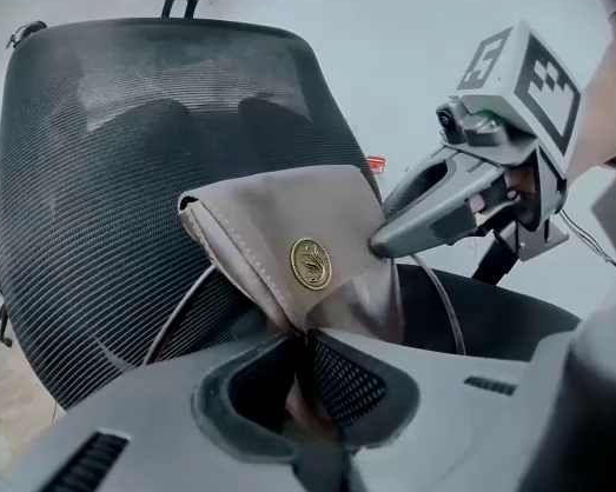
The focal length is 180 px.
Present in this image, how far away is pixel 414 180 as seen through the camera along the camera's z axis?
0.465 feet

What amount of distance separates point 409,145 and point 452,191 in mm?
970

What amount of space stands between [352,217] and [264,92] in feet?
0.673

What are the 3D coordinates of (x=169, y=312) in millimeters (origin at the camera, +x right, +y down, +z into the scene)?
(-99, 49, 103)

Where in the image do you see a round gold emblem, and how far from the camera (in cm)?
[311, 264], 11.3 cm

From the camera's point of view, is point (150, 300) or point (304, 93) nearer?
point (150, 300)

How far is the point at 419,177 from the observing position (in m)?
0.135

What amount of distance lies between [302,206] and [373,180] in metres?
0.209

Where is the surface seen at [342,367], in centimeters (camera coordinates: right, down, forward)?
(1.6, 5.6, 7.2)

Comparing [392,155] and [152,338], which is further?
[392,155]

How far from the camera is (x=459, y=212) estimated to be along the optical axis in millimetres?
83

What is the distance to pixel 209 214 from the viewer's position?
79 millimetres

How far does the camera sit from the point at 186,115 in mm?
120

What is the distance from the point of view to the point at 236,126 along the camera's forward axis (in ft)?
0.501

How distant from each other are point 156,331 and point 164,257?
0.055m

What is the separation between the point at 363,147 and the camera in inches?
38.41

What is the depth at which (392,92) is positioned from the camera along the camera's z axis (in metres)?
0.715

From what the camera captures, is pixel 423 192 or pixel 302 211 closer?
pixel 302 211

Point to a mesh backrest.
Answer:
(95,181)
